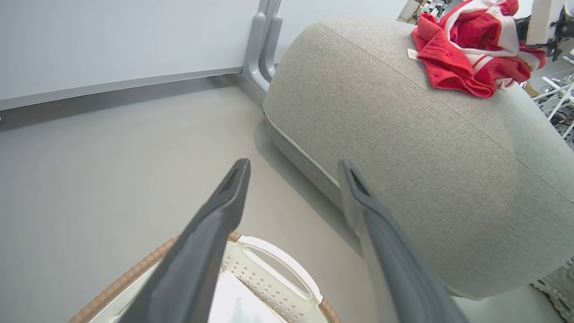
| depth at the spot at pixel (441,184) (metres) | 0.31 |
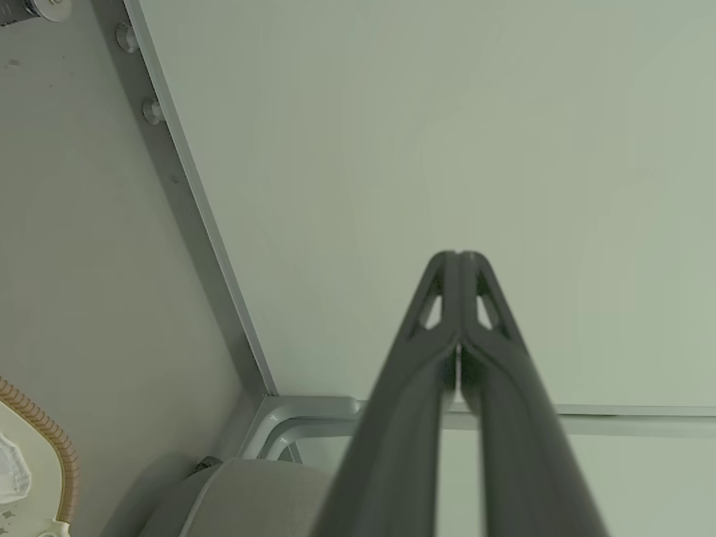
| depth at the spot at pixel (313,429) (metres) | 1.02 |
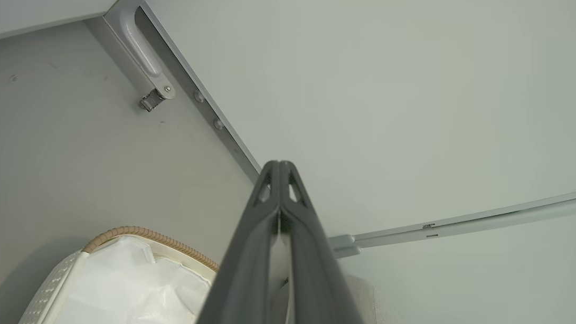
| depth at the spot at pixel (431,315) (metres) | 1.14 |
